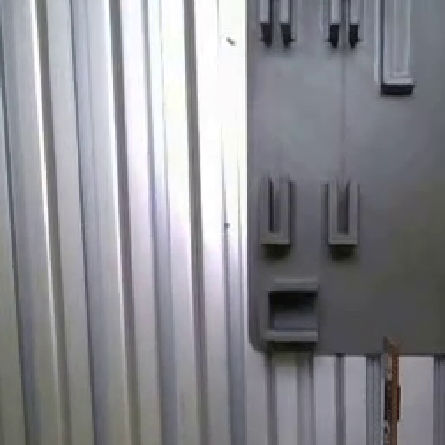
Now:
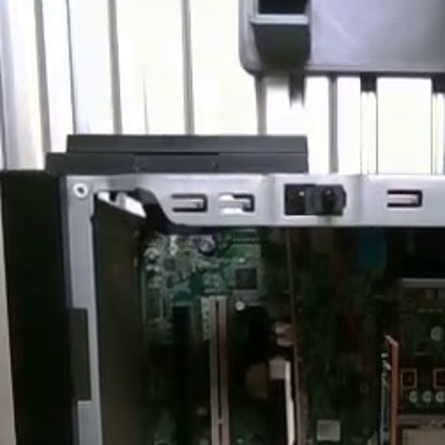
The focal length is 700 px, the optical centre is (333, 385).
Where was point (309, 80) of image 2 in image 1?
[317, 359]
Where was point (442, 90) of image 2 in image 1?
[444, 365]
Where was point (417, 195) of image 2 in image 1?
out of view
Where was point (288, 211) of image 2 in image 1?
out of view
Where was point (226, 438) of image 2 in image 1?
out of view
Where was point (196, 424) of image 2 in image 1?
out of view
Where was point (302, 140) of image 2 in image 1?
out of view
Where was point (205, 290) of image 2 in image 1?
out of view
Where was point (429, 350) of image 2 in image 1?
out of view
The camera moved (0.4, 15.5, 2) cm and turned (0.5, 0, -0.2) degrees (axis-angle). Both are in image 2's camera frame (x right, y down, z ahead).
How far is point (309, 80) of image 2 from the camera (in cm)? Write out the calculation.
Match in image 1: (317, 359)
Lens distortion: small
With the camera's turn undone = (317, 359) rotated by (-0.5, 0, 0.2) degrees = (317, 365)
Shift in y = 365 − 80 = 285 px
Pixels from centre = 365 − 385 = -20 px
Depth = (focal length × move down − pixels from centre × move ahead) / shift = (700 × 15.5 − (-20) × 2) / 285 = (10850 − (-40)) / 285 = 10890 / 285 = 38.2 cm
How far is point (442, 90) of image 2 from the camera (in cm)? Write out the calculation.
Match in image 1: (444, 365)
Lens distortion: small
With the camera's turn undone = (444, 365) rotated by (-0.5, 0, 0.2) degrees = (444, 371)
Shift in y = 371 − 90 = 281 px
Pixels from centre = 371 − 385 = -14 px
Depth = (focal length × move down − pixels from centre × move ahead) / shift = (700 × 15.5 − (-14) × 2) / 281 = (10850 − (-28)) / 281 = 10878 / 281 = 38.7 cm
